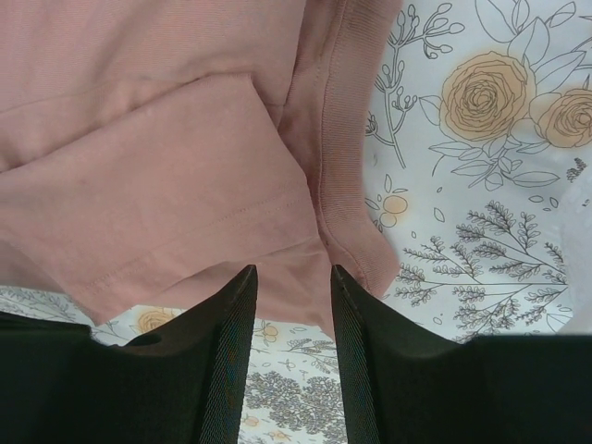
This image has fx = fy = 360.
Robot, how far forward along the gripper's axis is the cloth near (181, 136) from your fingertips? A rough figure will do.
Looks like 3 inches.
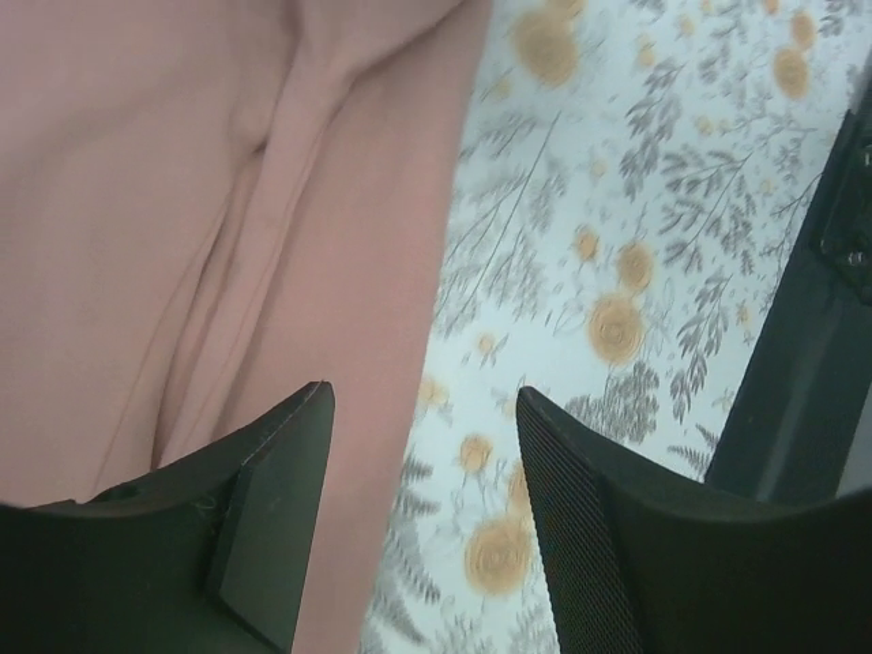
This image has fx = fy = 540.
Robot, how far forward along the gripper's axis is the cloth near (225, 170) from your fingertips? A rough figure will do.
Looks like 5 inches.
